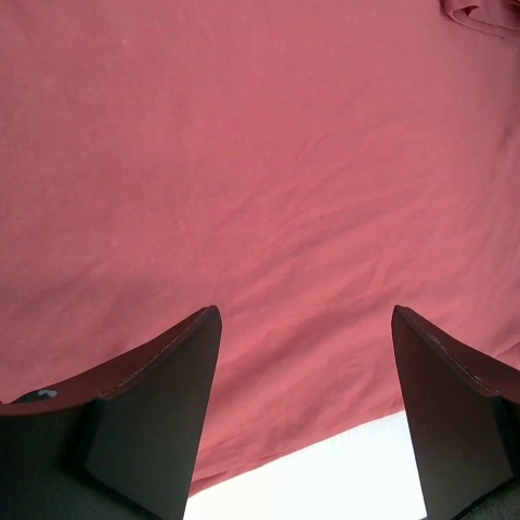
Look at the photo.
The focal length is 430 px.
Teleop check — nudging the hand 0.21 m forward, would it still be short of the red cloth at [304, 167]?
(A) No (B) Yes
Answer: (A)
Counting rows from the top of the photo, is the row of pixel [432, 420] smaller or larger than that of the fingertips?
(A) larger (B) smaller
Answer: (A)
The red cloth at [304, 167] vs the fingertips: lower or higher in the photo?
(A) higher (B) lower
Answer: (A)
